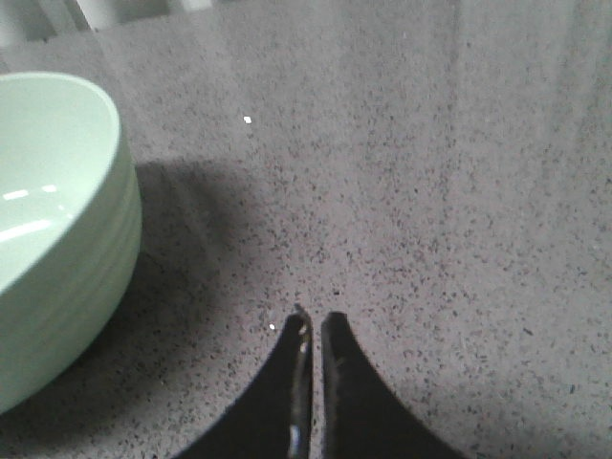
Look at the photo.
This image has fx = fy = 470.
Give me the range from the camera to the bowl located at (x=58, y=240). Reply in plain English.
In this image, the depth of the bowl located at (x=58, y=240) is roughly 15.9 cm.
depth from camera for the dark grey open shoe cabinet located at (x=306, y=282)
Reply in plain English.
I can't spot any dark grey open shoe cabinet.
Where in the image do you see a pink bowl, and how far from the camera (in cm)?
I can't answer that: there isn't a pink bowl in the photo.
